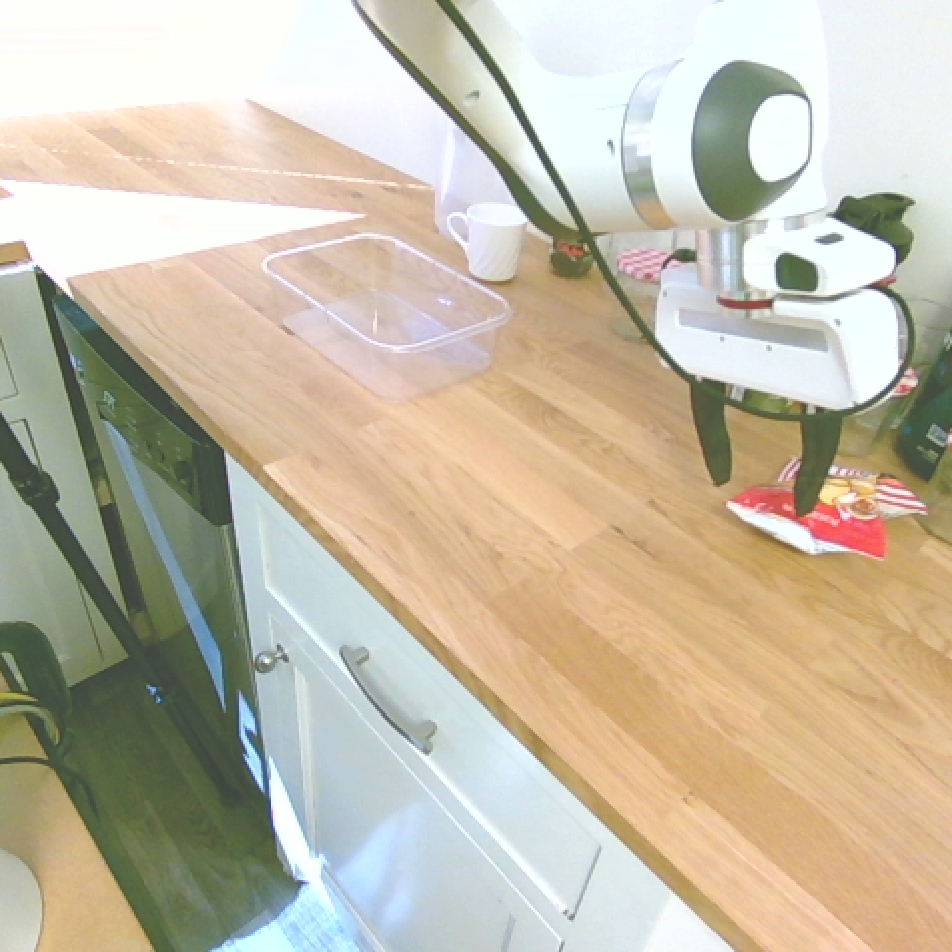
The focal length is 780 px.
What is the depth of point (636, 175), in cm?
44.3
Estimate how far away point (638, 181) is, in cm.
44.5
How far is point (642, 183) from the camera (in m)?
0.444
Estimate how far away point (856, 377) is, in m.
0.490
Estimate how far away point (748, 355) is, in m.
0.566
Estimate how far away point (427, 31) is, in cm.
36.5
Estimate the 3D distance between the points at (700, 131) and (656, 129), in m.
0.026
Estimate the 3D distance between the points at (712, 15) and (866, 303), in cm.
19.8
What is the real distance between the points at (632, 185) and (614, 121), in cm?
3.7
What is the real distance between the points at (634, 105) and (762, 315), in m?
0.184
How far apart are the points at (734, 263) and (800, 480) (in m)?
0.167
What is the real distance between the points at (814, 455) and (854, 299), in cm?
11.9
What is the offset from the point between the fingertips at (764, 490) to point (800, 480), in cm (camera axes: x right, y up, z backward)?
0.8, 0.9, 5.2
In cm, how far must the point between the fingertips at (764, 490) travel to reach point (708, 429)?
6.6
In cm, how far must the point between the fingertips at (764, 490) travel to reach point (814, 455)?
7.5
